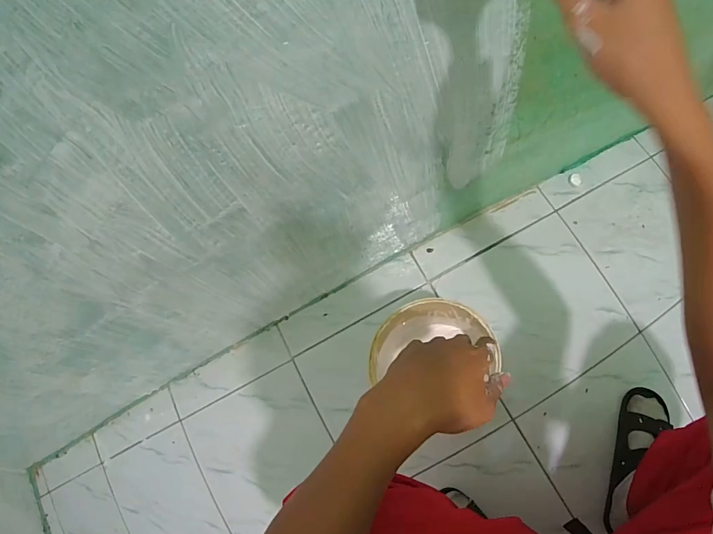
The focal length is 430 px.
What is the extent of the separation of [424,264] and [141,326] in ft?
1.71

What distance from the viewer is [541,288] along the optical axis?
72.9 cm

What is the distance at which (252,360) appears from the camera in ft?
2.67

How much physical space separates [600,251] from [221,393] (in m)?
0.81

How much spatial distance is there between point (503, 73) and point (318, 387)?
60.9 centimetres

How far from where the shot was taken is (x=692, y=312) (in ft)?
0.79

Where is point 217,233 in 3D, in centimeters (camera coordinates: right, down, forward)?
(-17.4, -4.1, 50.6)

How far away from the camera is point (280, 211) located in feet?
1.75

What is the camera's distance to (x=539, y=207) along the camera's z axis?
785 mm

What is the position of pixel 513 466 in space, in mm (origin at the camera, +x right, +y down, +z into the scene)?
(257, 345, 633)

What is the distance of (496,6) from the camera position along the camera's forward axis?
14.28 inches

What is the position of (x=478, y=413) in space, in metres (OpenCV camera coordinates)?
(0.092, 0.115, 0.307)

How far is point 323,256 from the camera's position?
696 mm

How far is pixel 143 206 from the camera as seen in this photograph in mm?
402

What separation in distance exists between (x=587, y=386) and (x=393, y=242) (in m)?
0.44

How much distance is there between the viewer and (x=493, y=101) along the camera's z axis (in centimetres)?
50.6

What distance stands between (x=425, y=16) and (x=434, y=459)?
0.66 meters
